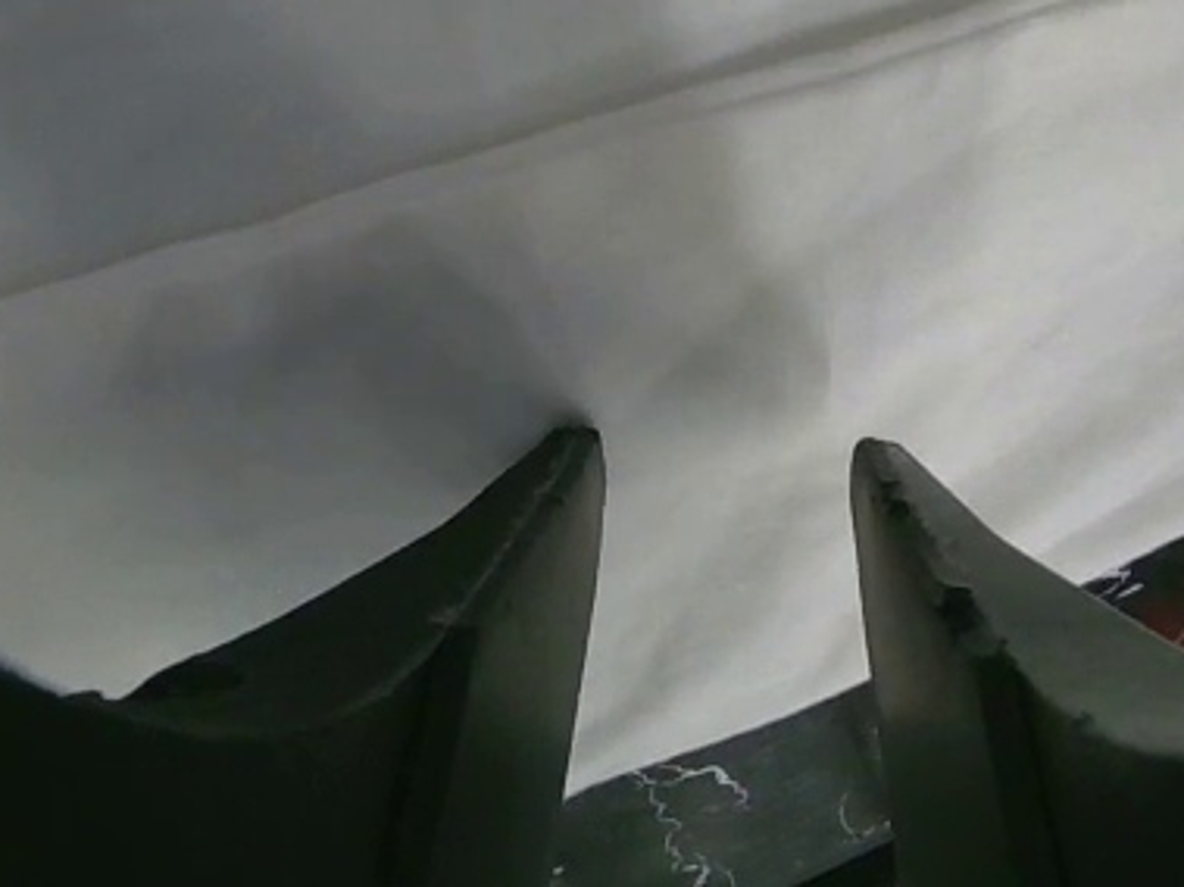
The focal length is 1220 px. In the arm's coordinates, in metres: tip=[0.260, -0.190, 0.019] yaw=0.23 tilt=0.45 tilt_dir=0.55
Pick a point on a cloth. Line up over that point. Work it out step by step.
Cloth: at (1082, 20)
Spot straight below the gripper: (705, 436)
Offset right in the image ≈ 0.046 m
Offset up in the image ≈ 0.048 m
Image right, in the arm's axes = (cos(yaw), sin(yaw)) = (cos(0.23), sin(0.23)) = (0.974, 0.228)
Image up, in the arm's axes = (-sin(yaw), cos(yaw)) = (-0.228, 0.974)
Move = offset right · image right + offset up · image up = 0.046 · (0.974, 0.228) + 0.048 · (-0.228, 0.974) = (0.034, 0.057) m
Target = tip + move = (0.260, -0.190) + (0.034, 0.057) = (0.294, -0.133) m
Length of the move = √(0.034² + 0.057²) = 0.066 m
Lined up before moving (within 0.02 m)? 0.066 ≥ 0.02, so no
